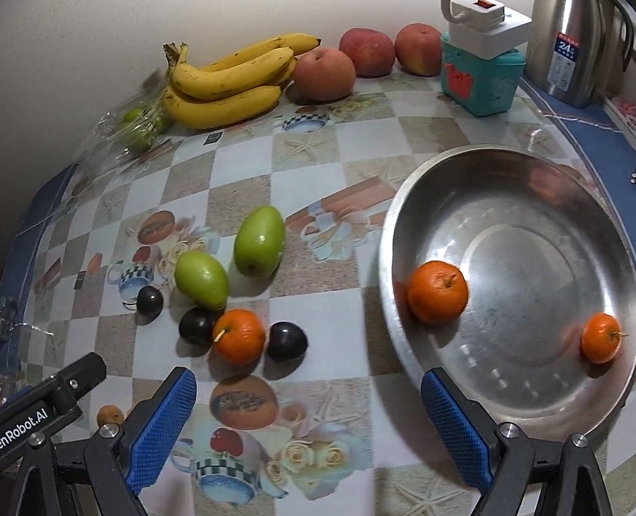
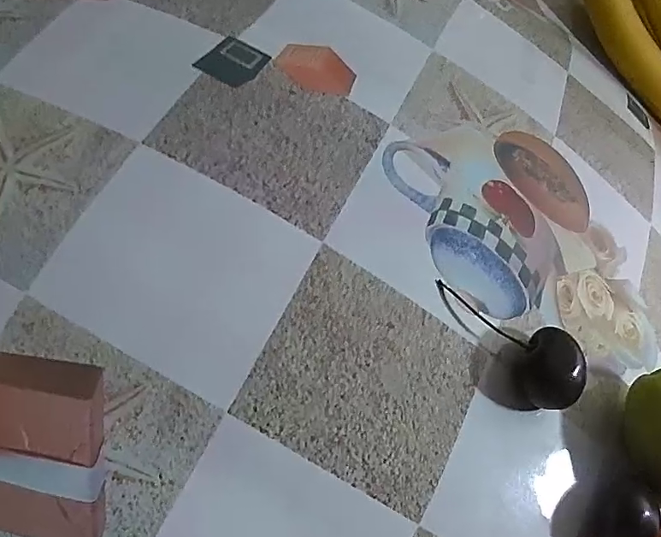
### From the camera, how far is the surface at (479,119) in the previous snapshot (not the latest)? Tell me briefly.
Close to 259 mm.

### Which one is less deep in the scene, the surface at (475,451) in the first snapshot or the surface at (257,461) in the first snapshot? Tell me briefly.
The surface at (475,451) in the first snapshot, I think.

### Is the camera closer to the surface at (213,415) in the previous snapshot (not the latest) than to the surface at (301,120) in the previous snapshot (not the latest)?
yes

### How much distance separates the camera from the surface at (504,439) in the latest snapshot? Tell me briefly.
Somewhere near 161 mm.

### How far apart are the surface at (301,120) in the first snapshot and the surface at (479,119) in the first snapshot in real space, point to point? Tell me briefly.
Just about 201 mm.

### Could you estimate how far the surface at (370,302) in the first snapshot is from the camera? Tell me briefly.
Around 192 mm.

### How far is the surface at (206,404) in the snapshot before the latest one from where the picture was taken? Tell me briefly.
Roughly 177 mm.

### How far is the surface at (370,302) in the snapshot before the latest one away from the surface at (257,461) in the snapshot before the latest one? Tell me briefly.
Roughly 134 mm.

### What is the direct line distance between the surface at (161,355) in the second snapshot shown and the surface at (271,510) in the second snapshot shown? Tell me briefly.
Somewhere around 52 mm.

